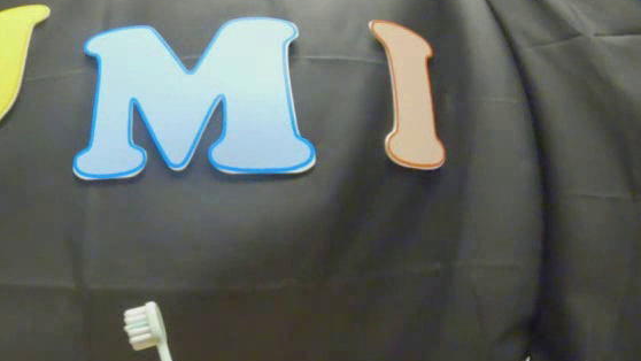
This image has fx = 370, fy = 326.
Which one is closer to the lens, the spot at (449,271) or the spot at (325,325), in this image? the spot at (325,325)
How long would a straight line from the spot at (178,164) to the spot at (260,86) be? approximately 23.2 cm
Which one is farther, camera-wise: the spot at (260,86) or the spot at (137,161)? the spot at (260,86)
